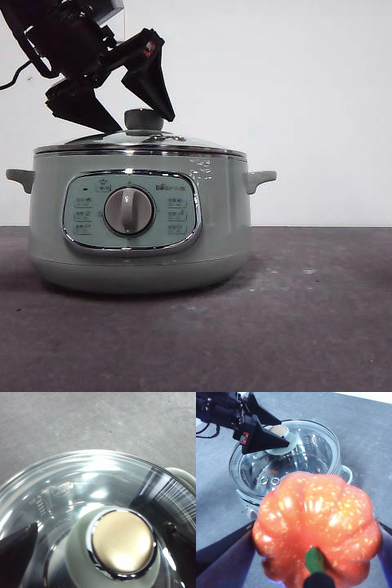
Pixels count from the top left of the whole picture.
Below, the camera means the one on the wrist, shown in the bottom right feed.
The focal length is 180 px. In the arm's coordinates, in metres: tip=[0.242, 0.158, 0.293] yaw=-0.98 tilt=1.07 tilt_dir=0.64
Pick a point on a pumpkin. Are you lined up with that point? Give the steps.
Pumpkin: pixel (316, 531)
Going straight down, the gripper lands at: (315, 525)
Error right in the image ≈ 0.003 m
Error up in the image ≈ -0.020 m
Image right, in the arm's axes = (cos(yaw), sin(yaw)) = (cos(-0.98), sin(-0.98)) = (0.557, -0.830)
Image up, in the arm's axes = (-sin(yaw), cos(yaw)) = (0.830, 0.557)
Move = error right × image right + error up × image up = 0.003 × (0.557, -0.830) + (-0.020) × (0.830, 0.557) = (-0.015, -0.014) m
Target = tip + move = (0.242, 0.158) + (-0.015, -0.014) = (0.227, 0.144) m
Distance to move = √((-0.015)² + (-0.014)²) = 0.021 m
Lined up (within 0.02 m)? 0.021 ≥ 0.02, so no
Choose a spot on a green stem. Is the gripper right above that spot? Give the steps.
Green stem: pixel (313, 560)
Going straight down, the gripper lands at: (315, 525)
Error right in the image ≈ 0.001 m
Error up in the image ≈ -0.036 m
Image right, in the arm's axes = (cos(yaw), sin(yaw)) = (cos(-0.98), sin(-0.98)) = (0.557, -0.830)
Image up, in the arm's axes = (-sin(yaw), cos(yaw)) = (0.830, 0.557)
Move = error right × image right + error up × image up = 0.001 × (0.557, -0.830) + (-0.036) × (0.830, 0.557) = (-0.029, -0.021) m
Target = tip + move = (0.242, 0.158) + (-0.029, -0.021) = (0.213, 0.137) m
Distance to move = √((-0.029)² + (-0.021)²) = 0.036 m
Lined up (within 0.02 m)? 0.036 ≥ 0.02, so no
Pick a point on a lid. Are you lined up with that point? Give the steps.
Lid: pixel (305, 453)
Going straight down, the gripper lands at: (315, 525)
Error right in the image ≈ -0.045 m
Error up in the image ≈ 0.328 m
Image right, in the arm's axes = (cos(yaw), sin(yaw)) = (cos(-0.98), sin(-0.98)) = (0.557, -0.830)
Image up, in the arm's axes = (-sin(yaw), cos(yaw)) = (0.830, 0.557)
Move = error right × image right + error up × image up = -0.045 × (0.557, -0.830) + 0.328 × (0.830, 0.557) = (0.247, 0.220) m
Target = tip + move = (0.242, 0.158) + (0.247, 0.220) = (0.489, 0.378) m
Distance to move = √(0.247² + 0.220²) = 0.331 m
Lined up (within 0.02 m)? 0.331 ≥ 0.02, so no
